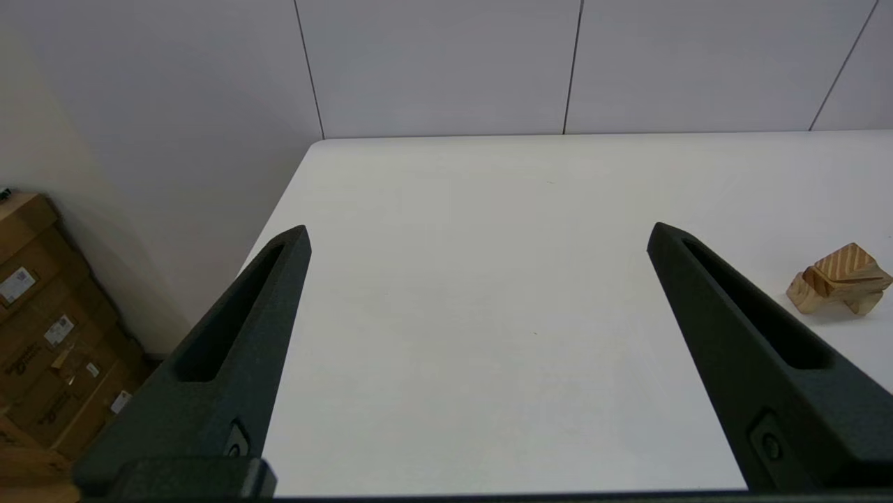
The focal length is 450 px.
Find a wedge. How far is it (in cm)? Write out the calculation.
Pixel: (845, 263)
Opposite edges: (814, 263), (867, 314)
Size in the image = √((867 − 814)² + (314 − 263)²) = 74 px
Real size ≈ 6.9 cm
Distance = focal length × real size ÷ size in the image = 450 × 6.9 ÷ 74 = 42.0 cm
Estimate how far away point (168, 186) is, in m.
0.785
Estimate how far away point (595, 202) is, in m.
0.578
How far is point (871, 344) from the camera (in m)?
0.401
